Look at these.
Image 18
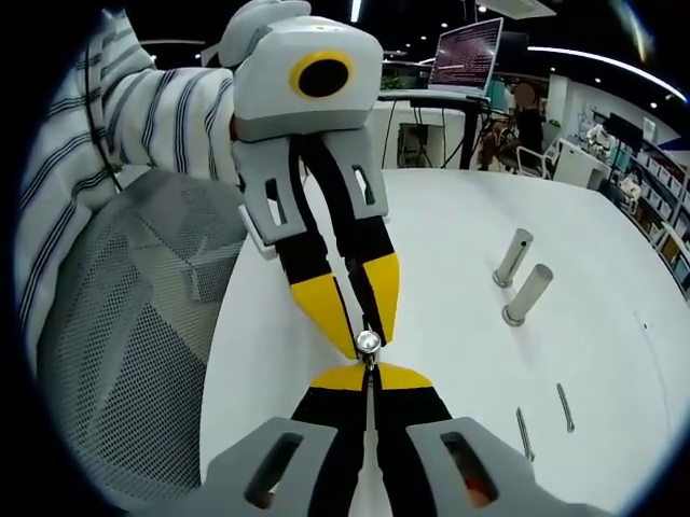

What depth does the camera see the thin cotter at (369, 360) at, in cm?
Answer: 11.4 cm
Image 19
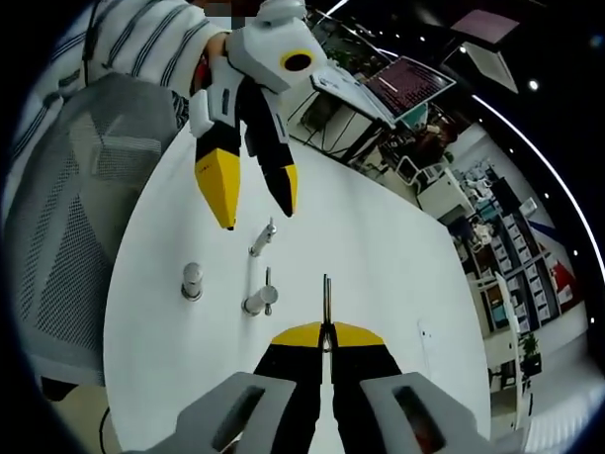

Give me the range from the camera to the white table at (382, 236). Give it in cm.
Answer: 49.7 cm
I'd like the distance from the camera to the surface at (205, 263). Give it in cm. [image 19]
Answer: 24.4 cm
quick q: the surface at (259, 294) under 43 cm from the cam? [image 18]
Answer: yes
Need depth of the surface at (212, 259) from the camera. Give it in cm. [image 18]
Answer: 28.1 cm
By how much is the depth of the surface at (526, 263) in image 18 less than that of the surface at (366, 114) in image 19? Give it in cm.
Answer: 23.1 cm
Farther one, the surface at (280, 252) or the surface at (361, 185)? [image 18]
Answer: the surface at (361, 185)
